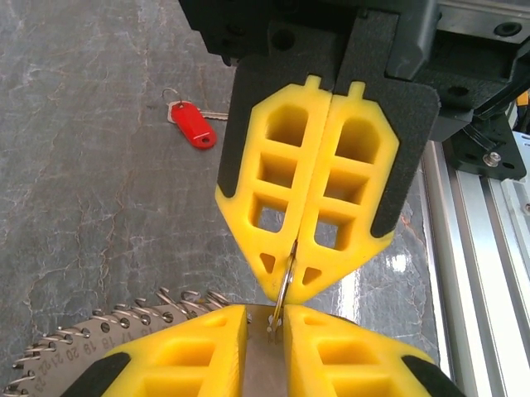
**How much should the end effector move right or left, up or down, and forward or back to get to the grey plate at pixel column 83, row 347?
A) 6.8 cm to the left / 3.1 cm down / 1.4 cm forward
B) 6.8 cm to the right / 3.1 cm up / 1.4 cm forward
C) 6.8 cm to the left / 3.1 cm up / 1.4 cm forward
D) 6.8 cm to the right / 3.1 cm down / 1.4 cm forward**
A

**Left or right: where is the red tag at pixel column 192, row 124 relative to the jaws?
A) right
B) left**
B

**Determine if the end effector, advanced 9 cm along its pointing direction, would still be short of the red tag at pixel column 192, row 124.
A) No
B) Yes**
B

